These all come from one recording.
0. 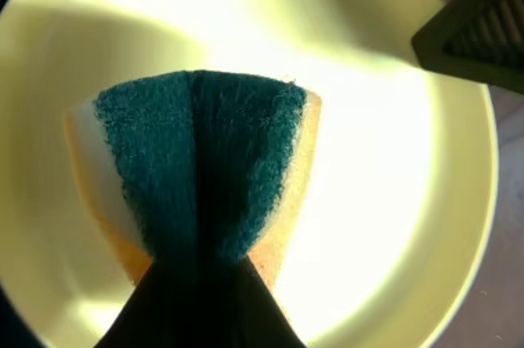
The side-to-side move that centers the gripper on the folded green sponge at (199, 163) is 1 mm right.
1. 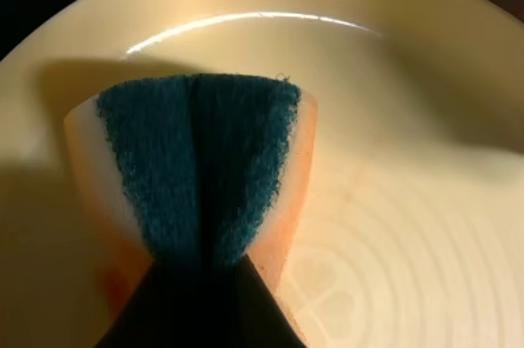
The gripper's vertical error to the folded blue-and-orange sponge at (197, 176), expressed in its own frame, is 24 mm up.
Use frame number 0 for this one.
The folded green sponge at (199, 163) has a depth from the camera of 86 mm.
